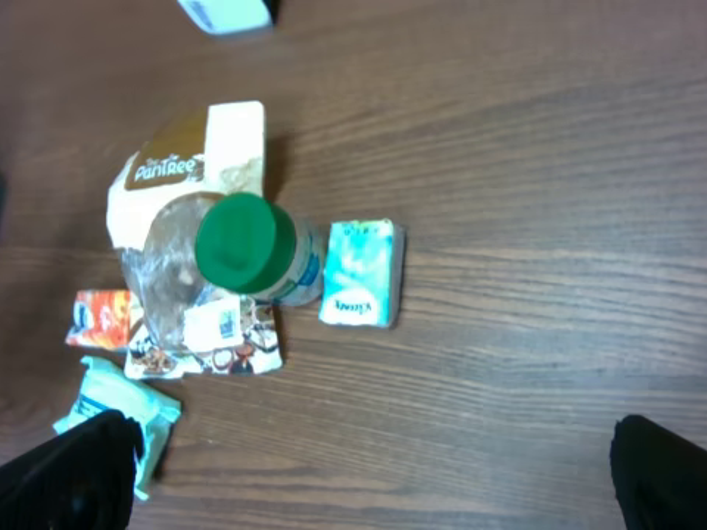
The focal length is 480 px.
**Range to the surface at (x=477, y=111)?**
Its depth is about 0.352 m.

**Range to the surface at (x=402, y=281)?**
Its depth is about 0.347 m.

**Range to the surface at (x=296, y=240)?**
Its depth is about 0.322 m.

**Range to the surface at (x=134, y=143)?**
Its depth is about 0.522 m.

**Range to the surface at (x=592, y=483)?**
Its depth is about 0.266 m.

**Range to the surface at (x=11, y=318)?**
Its depth is about 0.545 m.

